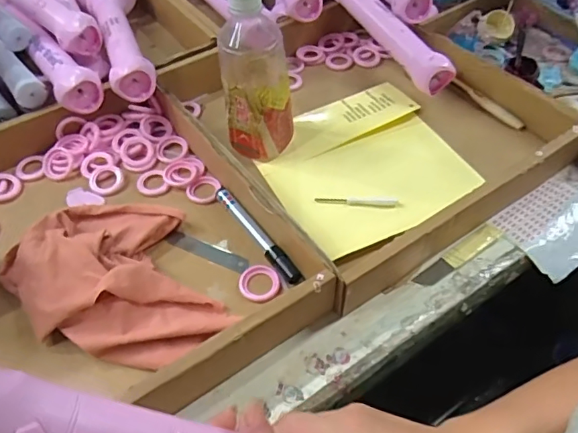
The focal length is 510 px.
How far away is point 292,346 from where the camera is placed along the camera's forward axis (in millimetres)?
436

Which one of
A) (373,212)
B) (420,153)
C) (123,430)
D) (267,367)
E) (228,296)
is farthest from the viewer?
(420,153)

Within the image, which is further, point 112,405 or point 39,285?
point 39,285

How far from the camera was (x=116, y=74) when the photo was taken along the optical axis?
1.812 ft

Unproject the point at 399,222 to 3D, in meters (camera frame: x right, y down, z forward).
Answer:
(0.110, 0.006, 0.508)

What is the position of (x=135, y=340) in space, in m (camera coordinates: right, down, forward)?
(-0.128, 0.103, 0.421)

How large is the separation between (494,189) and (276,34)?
0.259 meters

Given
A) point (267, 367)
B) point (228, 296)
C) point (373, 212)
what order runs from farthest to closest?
point (373, 212) > point (228, 296) > point (267, 367)

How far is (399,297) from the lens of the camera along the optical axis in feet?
1.536

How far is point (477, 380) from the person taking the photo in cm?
103.2

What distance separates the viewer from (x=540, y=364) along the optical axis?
3.245 feet

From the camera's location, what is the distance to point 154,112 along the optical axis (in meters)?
0.607

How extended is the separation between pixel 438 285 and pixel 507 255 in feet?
0.261

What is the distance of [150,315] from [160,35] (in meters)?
0.483

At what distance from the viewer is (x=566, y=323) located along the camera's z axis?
0.959 metres

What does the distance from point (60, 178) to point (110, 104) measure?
0.337 ft

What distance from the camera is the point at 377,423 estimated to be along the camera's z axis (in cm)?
31.2

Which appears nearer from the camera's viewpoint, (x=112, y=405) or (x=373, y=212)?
(x=112, y=405)

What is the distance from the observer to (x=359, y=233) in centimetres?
50.1

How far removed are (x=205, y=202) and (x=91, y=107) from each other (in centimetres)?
16.9

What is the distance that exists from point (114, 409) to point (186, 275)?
242 mm

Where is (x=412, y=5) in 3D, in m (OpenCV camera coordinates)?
(0.154, -0.265, 0.635)
